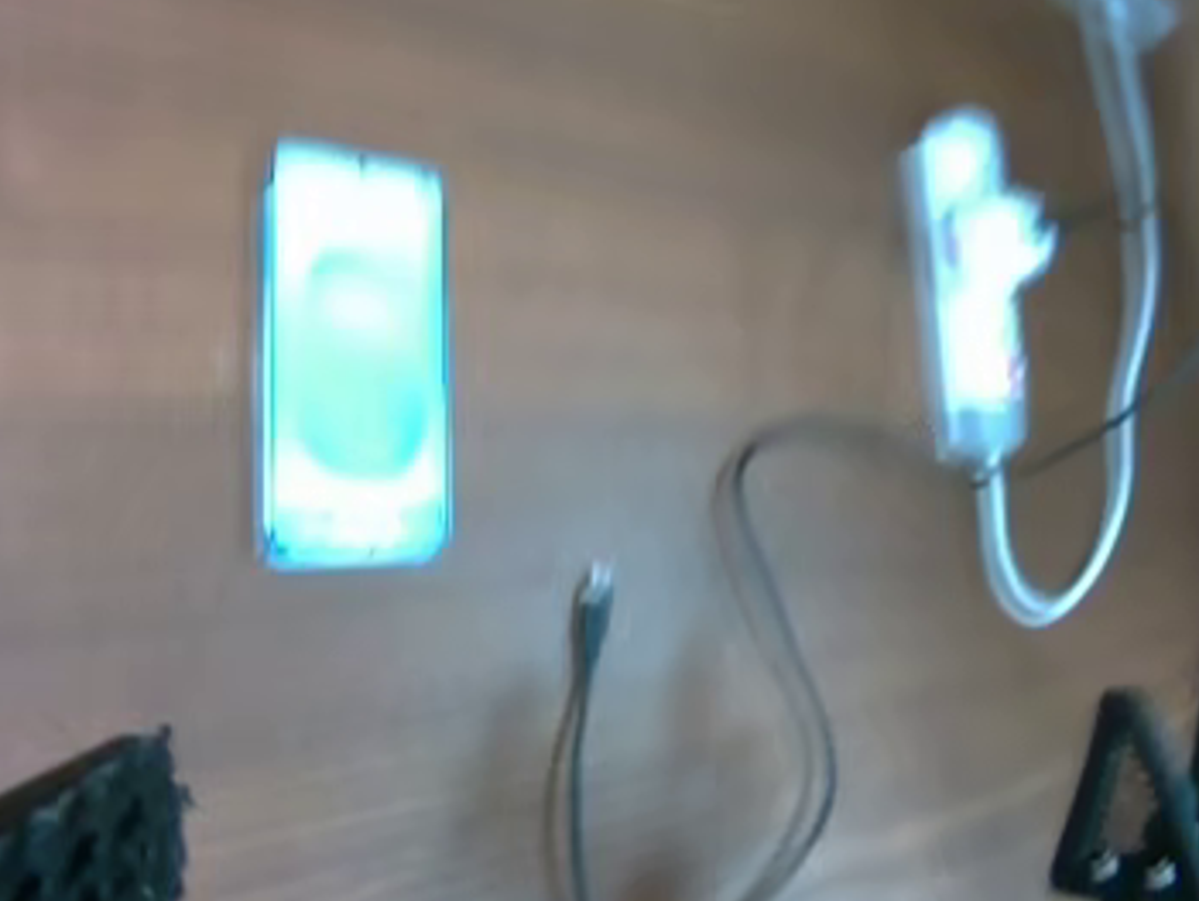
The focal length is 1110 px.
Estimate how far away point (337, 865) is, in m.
0.383
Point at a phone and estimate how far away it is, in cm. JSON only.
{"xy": [354, 292], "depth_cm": 41.3}
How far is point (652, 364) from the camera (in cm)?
51.3
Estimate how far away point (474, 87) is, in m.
0.466
